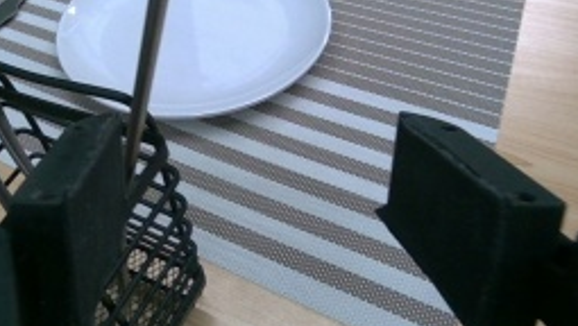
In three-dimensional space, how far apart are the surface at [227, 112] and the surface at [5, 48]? Straight line: 20.2 cm.
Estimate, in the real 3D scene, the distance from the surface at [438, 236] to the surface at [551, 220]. The distance is about 1.9 cm.
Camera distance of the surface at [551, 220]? I'd estimate 7.5 cm.
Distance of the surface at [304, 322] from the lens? I'd say 24.4 cm.
